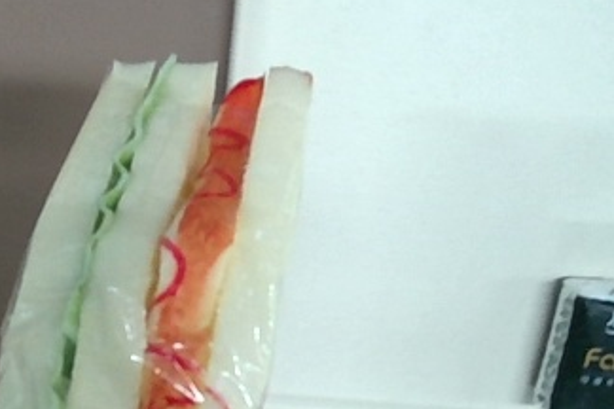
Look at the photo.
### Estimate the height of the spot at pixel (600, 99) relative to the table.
The spot at pixel (600, 99) is 0.0 cm above the table.

